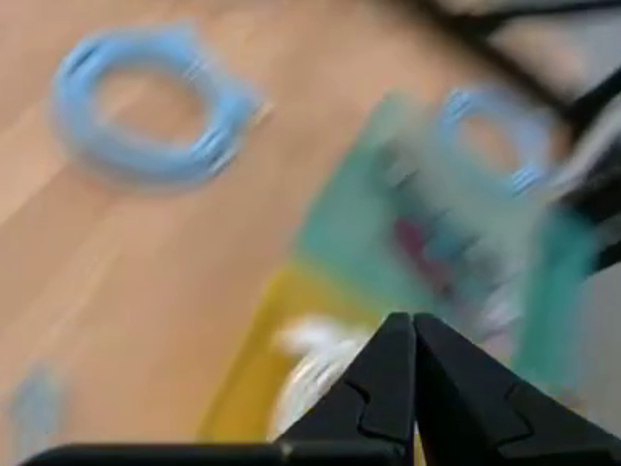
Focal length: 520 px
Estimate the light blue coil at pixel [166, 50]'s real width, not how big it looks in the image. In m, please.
0.160 metres
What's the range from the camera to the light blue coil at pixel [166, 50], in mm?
469 millimetres
